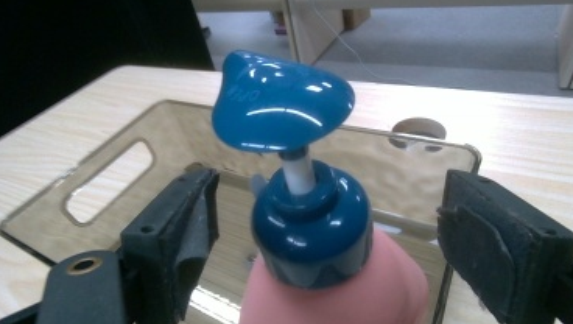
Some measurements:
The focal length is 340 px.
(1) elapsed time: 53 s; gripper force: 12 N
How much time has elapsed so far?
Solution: 53 s
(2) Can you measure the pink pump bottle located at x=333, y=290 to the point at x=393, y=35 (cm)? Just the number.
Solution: 225.9
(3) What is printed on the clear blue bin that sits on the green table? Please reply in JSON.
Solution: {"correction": "The bin is a see-through brownish or smoky colour, not blue, and the table is pale wood-look, not green.", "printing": "No printing can be made out on the bin."}
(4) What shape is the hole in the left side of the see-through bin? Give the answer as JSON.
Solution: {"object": "hole in the left side of the bin", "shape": "elongated oval with rounded ends"}
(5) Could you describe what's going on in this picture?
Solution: A pump bottle stands in or just in front of a see-through, smoky-coloured bin on a light wood-look table, with dark gripper fingers on either side of it. Behind the table there is a grey floor, some pale furniture parts and a thin cable.
